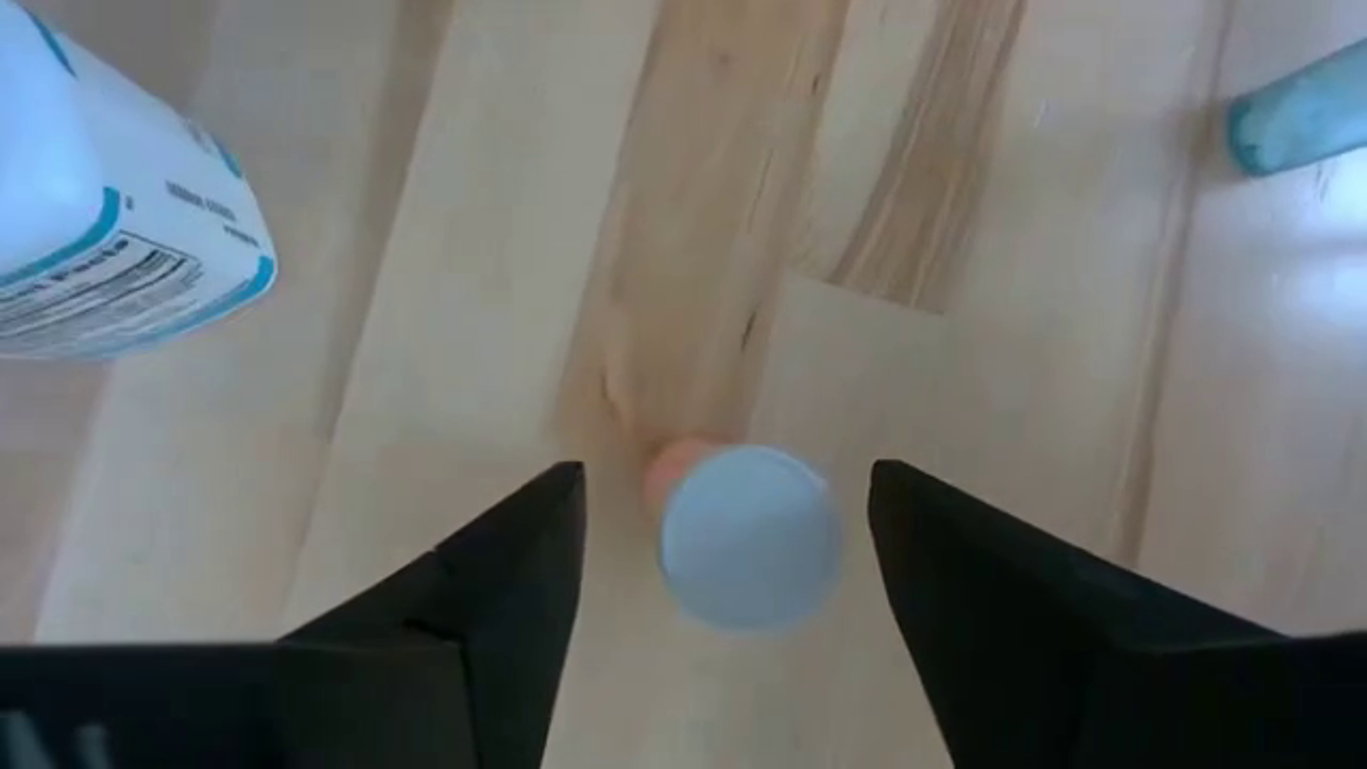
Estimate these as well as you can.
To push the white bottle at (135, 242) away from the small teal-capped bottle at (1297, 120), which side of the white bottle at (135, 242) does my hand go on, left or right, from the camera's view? right
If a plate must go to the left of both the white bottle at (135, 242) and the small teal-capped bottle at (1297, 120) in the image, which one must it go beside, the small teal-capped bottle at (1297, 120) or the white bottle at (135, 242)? the white bottle
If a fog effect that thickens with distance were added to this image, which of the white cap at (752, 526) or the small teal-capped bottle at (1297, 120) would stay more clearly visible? the white cap
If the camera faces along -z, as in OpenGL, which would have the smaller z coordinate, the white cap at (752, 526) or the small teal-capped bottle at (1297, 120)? the small teal-capped bottle
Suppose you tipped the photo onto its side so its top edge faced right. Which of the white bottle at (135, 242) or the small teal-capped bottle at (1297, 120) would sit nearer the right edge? the small teal-capped bottle
